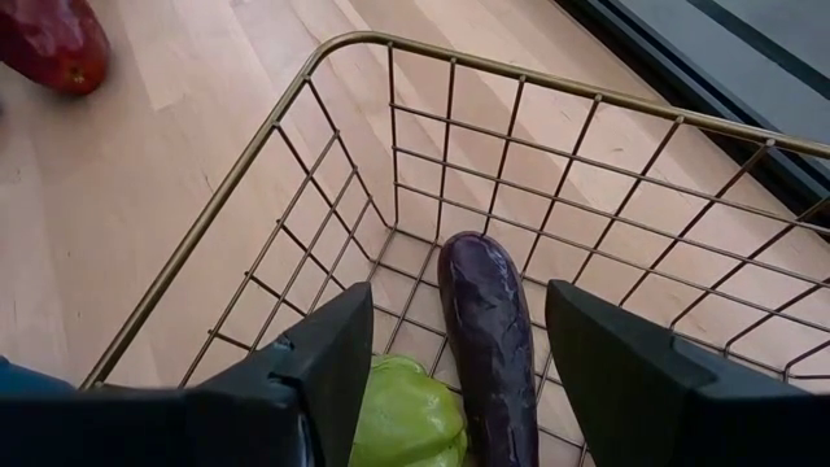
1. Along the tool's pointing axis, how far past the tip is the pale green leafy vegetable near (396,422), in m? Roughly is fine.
0.04 m in the pointing direction.
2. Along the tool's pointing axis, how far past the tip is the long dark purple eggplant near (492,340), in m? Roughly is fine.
0.06 m in the pointing direction.
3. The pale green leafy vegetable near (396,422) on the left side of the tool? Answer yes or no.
Yes
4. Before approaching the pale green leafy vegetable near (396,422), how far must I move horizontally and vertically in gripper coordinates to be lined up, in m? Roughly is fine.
The gripper should go 0.02 m to the left and 0.08 m down.
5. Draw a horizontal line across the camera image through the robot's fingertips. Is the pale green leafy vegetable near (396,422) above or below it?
The pale green leafy vegetable near (396,422) appears below the robot's fingertips in the camera image.
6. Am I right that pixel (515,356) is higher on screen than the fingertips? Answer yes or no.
No.
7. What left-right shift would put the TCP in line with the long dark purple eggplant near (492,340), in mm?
24 mm to the right, roughly.
